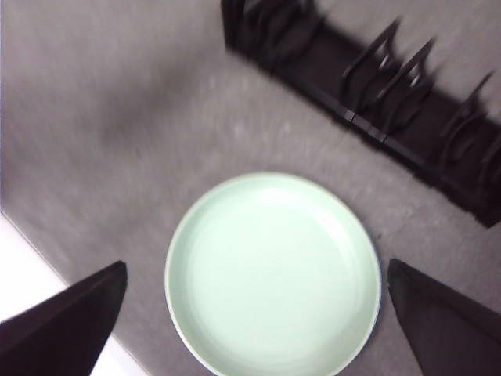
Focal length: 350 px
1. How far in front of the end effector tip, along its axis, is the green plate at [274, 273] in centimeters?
20.4 cm
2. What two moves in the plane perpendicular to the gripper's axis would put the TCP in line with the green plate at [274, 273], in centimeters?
right: 1.8 cm and down: 14.4 cm
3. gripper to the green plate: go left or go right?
right
